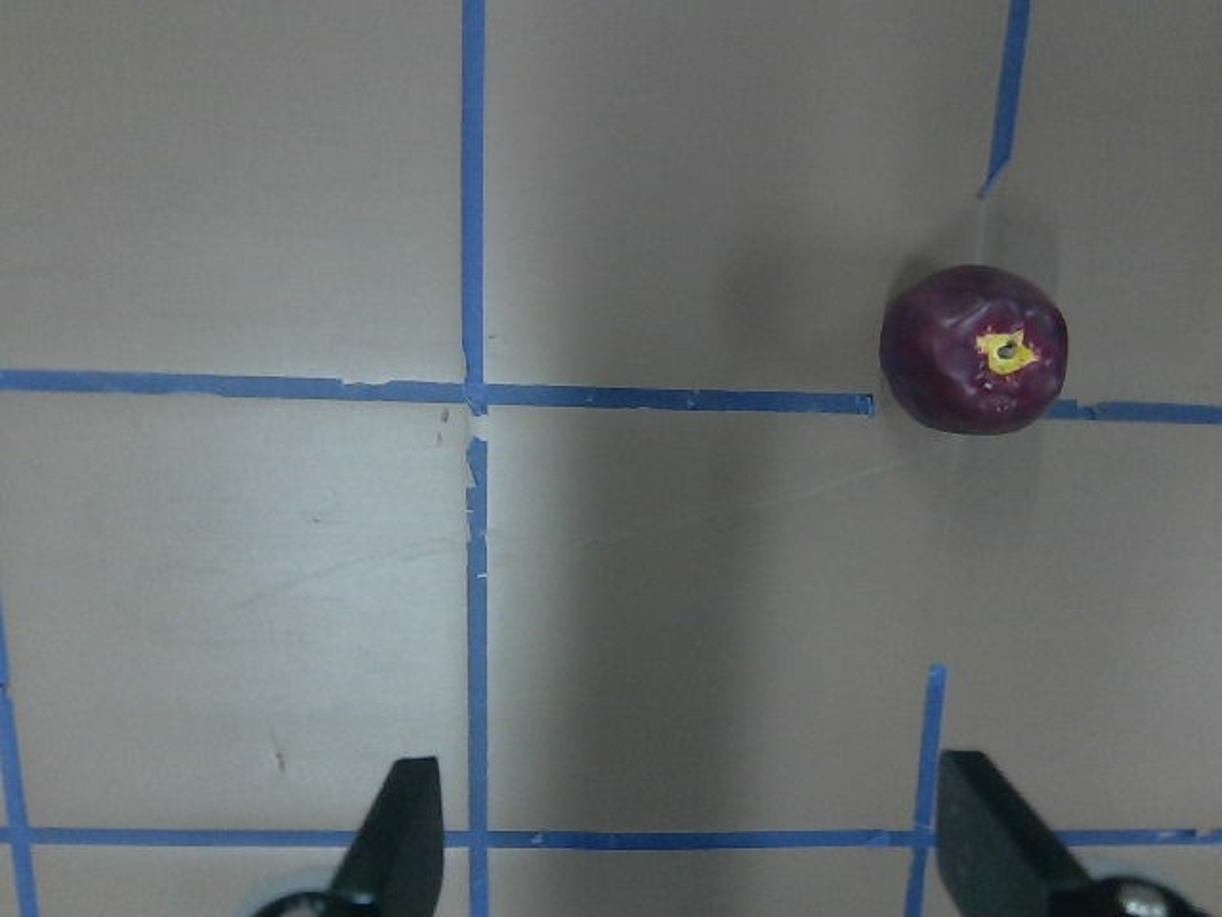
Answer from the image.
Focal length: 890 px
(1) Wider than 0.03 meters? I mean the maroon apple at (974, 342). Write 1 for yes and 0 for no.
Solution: 1
